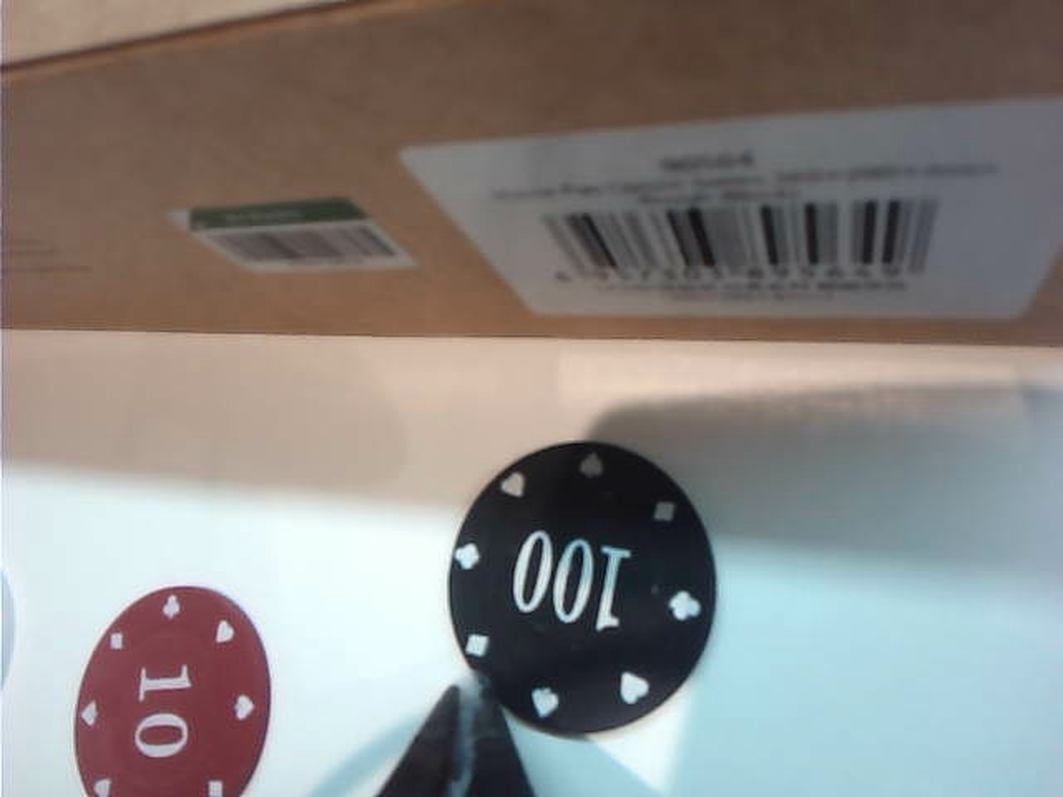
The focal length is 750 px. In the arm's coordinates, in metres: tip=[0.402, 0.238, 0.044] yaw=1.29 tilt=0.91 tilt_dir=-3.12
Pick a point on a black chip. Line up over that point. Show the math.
Black chip: pixel (580, 583)
Spot straight below the gripper: (510, 685)
Gap right in the image ≈ 0.010 m
Gap up in the image ≈ 0.014 m
Image right, in the arm's axes = (cos(yaw), sin(yaw)) = (cos(1.29), sin(1.29)) = (0.277, 0.961)
Image up, in the arm's axes = (-sin(yaw), cos(yaw)) = (-0.961, 0.277)
Move = gap right × image right + gap up × image up = 0.010 × (0.277, 0.961) + 0.014 × (-0.961, 0.277) = (-0.011, 0.013) m
Target = tip + move = (0.402, 0.238) + (-0.011, 0.013) = (0.391, 0.251) m
Distance to move = √((-0.011)² + 0.013²) = 0.017 m
Already lined up (within 0.02 m)? 0.017 < 0.02, so yes
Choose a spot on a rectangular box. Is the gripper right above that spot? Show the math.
Rectangular box: pixel (532, 166)
Spot straight below the gripper: (510, 685)
Gap right in the image ≈ 0.021 m
Gap up in the image ≈ 0.051 m
Image right, in the arm's axes = (cos(yaw), sin(yaw)) = (cos(1.29), sin(1.29)) = (0.277, 0.961)
Image up, in the arm's axes = (-sin(yaw), cos(yaw)) = (-0.961, 0.277)
Move = gap right × image right + gap up × image up = 0.021 × (0.277, 0.961) + 0.051 × (-0.961, 0.277) = (-0.043, 0.034) m
Target = tip + move = (0.402, 0.238) + (-0.043, 0.034) = (0.359, 0.272) m
Distance to move = √((-0.043)² + 0.034²) = 0.055 m
Lined up (within 0.02 m)? 0.055 ≥ 0.02, so no
